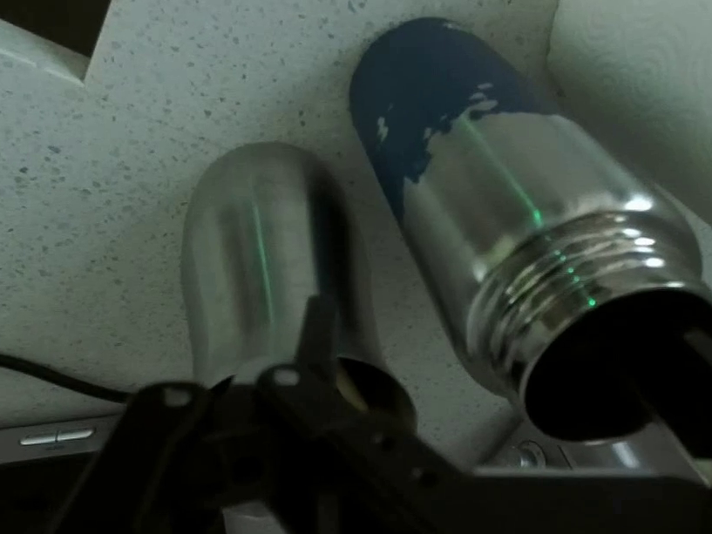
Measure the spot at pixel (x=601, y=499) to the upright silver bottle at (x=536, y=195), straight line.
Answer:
9.5 centimetres
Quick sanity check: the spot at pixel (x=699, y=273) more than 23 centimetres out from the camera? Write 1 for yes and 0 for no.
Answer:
0
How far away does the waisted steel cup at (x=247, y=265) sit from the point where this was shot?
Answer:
24.4 centimetres
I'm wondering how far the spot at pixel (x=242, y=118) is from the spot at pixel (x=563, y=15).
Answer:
16.1 centimetres
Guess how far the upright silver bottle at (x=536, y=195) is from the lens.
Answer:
16.9 centimetres
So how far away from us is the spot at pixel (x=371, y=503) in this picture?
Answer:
8.6 centimetres
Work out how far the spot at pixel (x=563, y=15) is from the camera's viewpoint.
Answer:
30.2 centimetres
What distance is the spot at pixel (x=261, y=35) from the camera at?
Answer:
29.0 centimetres
